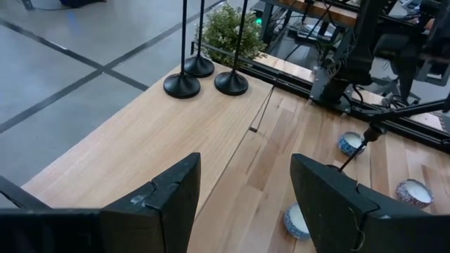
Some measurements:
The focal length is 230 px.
The straight-line distance between the gripper tips and the shelf trio at 204,74 is 389 mm.
